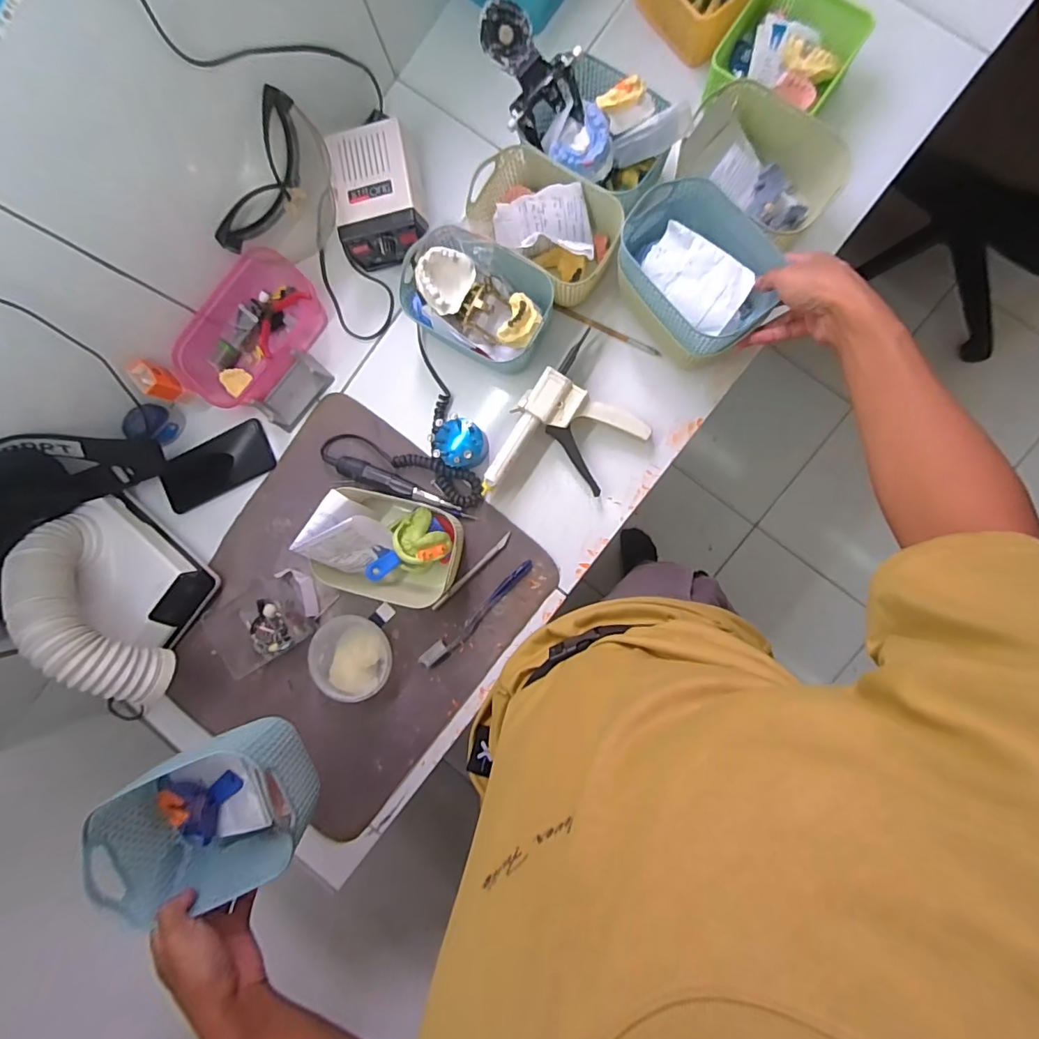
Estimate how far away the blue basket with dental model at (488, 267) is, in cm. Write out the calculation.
Edges: (404, 261), (545, 330)
Physical size ≈ 18.9 cm
Size in pixels = √((545 - 404)² + (330 - 261)²) = 157 px
Focal length ≈ 510 px
Depth = focal length × physical size / size in pixels = 510 × 18.9 / 157 = 61.4 cm
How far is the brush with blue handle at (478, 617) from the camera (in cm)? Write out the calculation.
Edges: (424, 666), (533, 566)
Physical size ≈ 19.0 cm
Size in pixels = √((533 - 424)² + (666 - 566)²) = 148 px
Depth = focal length × physical size / size in pixels = 510 × 19.0 / 148 = 65.5 cm
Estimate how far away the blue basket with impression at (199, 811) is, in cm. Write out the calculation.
Edges: (85, 892), (318, 775)
Physical size ≈ 23.1 cm
Size in pixels = √((318 - 85)² + (892 - 775)²) = 261 px
Depth = focal length × physical size / size in pixels = 510 × 23.1 / 261 = 45.1 cm
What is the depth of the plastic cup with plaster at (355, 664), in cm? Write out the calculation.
Edges: (350, 614), (350, 703)
Physical size ≈ 11.4 cm
Size in pixels = 703 - 614 = 89 px
Depth = focal length × physical size / size in pixels = 510 × 11.4 / 89 = 65.3 cm
